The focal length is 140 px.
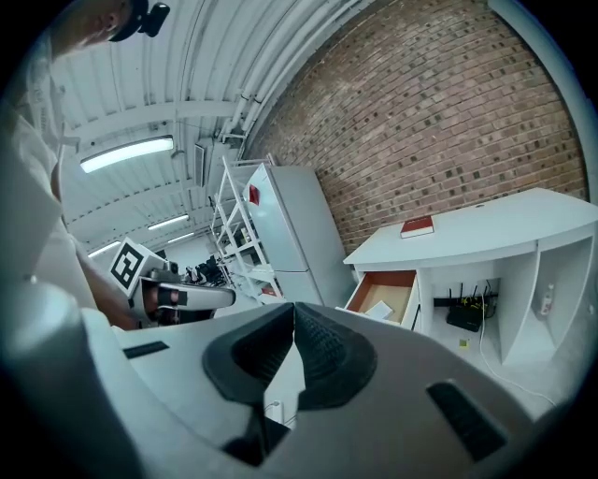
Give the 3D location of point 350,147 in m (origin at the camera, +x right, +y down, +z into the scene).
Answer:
(0.449, -0.731, 1.013)

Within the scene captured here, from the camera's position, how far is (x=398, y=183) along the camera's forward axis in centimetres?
85.6

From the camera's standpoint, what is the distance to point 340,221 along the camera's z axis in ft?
4.43

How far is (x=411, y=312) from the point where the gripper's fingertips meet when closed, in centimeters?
64.3

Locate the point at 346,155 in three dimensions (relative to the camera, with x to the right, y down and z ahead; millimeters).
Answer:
(424, -682, 1074)

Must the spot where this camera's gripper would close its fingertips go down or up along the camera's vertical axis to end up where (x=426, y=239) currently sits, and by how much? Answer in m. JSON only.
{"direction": "up", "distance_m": 0.035}

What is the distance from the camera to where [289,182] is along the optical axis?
3.515 feet

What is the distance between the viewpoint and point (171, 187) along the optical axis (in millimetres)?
2395

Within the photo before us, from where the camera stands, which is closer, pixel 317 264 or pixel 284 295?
pixel 317 264

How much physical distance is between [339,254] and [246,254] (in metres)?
1.83

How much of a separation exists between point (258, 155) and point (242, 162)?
2.217 feet

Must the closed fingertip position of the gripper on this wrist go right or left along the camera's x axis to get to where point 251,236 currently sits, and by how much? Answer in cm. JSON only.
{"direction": "left", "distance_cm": 43.7}

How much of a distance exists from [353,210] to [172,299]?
1.30 metres

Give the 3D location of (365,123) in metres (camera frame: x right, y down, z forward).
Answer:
(0.530, -0.862, 0.845)

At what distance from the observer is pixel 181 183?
250.6cm

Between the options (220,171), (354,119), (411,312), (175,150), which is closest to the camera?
(411,312)

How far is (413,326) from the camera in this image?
1.510ft

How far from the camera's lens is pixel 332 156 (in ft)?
3.84

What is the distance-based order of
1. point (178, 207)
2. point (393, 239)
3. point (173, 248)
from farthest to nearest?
1. point (173, 248)
2. point (178, 207)
3. point (393, 239)

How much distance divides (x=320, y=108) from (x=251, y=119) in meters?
0.93

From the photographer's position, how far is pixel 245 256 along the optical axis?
250.8cm

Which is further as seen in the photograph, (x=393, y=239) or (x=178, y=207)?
(x=178, y=207)

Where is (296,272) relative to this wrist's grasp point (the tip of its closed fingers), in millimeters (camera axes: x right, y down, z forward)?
(9, 238, 986)

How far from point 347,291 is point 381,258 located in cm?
82.2

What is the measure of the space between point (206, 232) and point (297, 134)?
5.09m

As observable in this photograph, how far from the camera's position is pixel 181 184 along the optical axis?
8.221 feet

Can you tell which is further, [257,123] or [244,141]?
[244,141]
